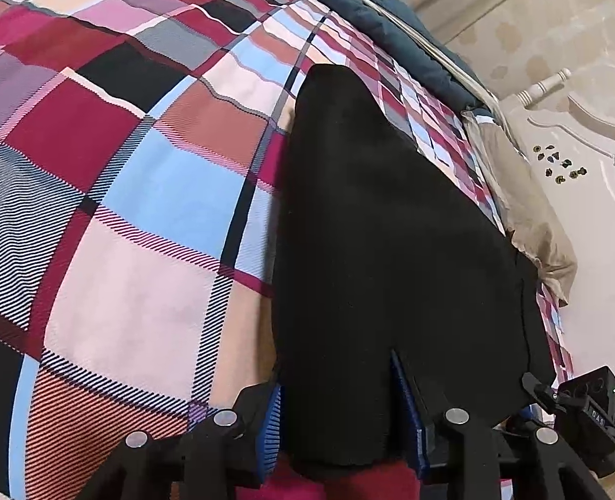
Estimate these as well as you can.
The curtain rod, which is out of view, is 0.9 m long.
whether point column 549, row 100 is farther from the viewer than point column 122, row 194
Return JSON. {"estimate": true}
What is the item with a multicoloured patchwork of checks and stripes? A plaid bed cover
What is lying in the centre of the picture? It is a piece of black fabric, possibly a garment.
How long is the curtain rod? The curtain rod is 0.9 m long.
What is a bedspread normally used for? Covering a bed
camera to point column 167, row 226 distance pls
Give it in cm. Return JSON. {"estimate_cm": 12.6}
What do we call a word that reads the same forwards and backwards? A word that reads the same in both directions is called a palindrome.
What is the distance between the camera and point column 94, row 429 (cm)? Return JSON. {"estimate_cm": 7.3}
